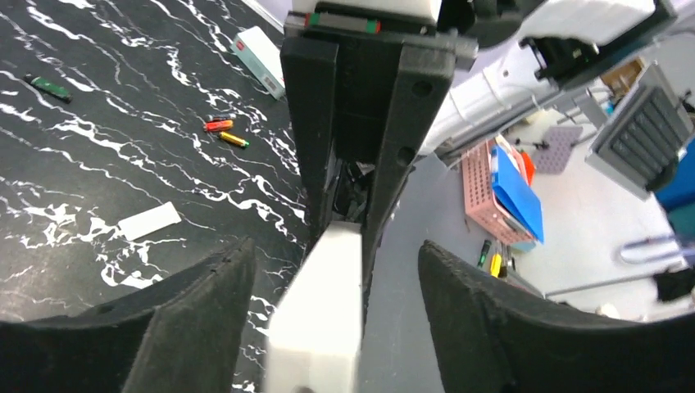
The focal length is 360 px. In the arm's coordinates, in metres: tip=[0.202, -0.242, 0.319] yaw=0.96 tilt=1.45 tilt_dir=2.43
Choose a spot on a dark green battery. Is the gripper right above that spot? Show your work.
Dark green battery: at (39, 82)
Where the gripper would land: (335, 242)
Gap right in the image ≈ -0.172 m
Gap up in the image ≈ 0.237 m
Image right, in the arm's axes = (cos(yaw), sin(yaw)) = (cos(0.96), sin(0.96)) = (0.574, 0.819)
Image up, in the arm's axes = (-sin(yaw), cos(yaw)) = (-0.819, 0.574)
Move = gap right × image right + gap up × image up = -0.172 × (0.574, 0.819) + 0.237 × (-0.819, 0.574) = (-0.293, -0.005) m
Target = tip + move = (0.202, -0.242) + (-0.293, -0.005) = (-0.091, -0.247) m
Length of the move = √((-0.293)² + (-0.005)²) = 0.293 m
Lined up (within 0.02 m)? 0.293 ≥ 0.02, so no
